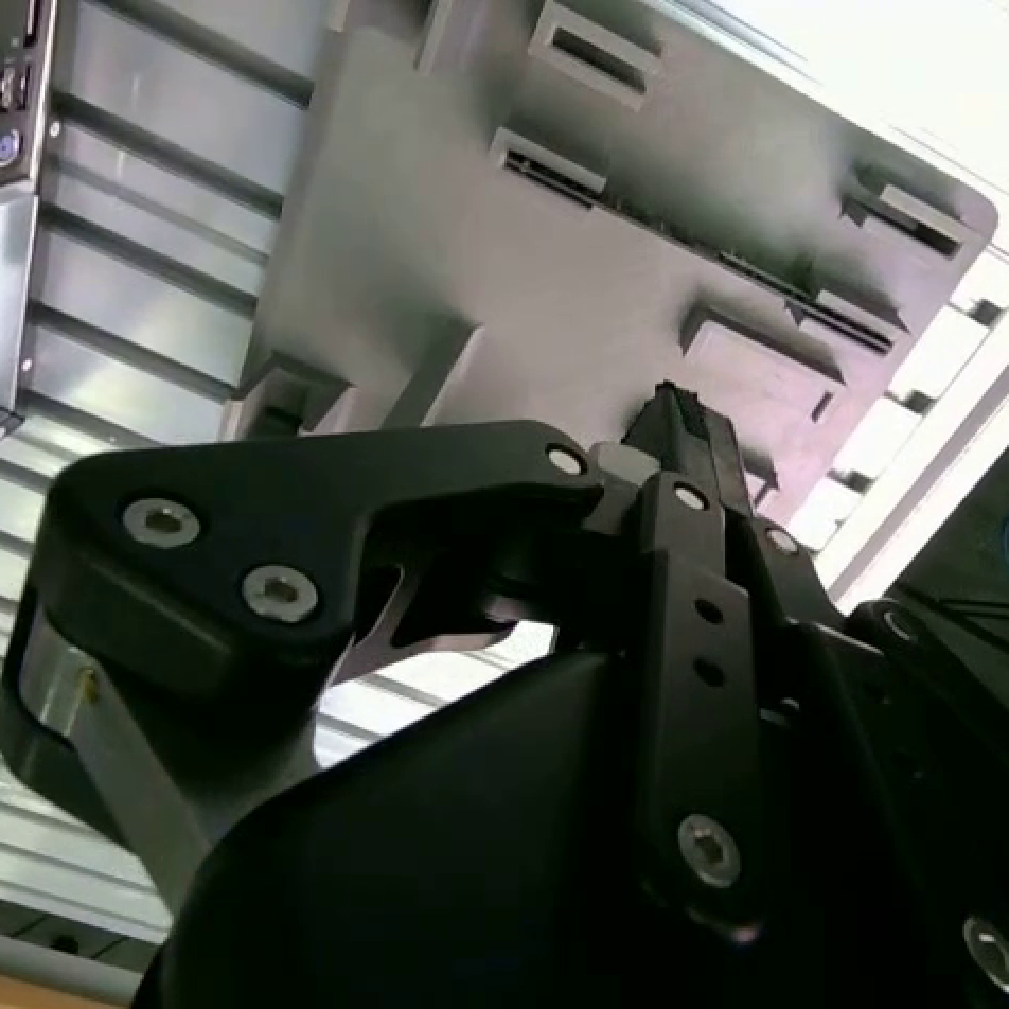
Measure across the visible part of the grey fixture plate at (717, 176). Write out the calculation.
Real size ≈ 21.9 cm
Edge pixels: (304, 161), (927, 325)
Size in pixels = √((927 − 304)² + (325 − 161)²) = 644 px
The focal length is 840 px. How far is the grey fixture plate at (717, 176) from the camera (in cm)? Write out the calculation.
Distance from the camera = focal length × real size / size in pixels = 840 × 21.9 / 644 = 28.6 cm
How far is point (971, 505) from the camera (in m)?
1.29
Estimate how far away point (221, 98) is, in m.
0.27
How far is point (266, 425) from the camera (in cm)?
31.1
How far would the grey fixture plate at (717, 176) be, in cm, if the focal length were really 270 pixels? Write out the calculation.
Distance from the camera = focal length × real size / size in pixels = 270 × 21.9 / 644 = 9.2 cm
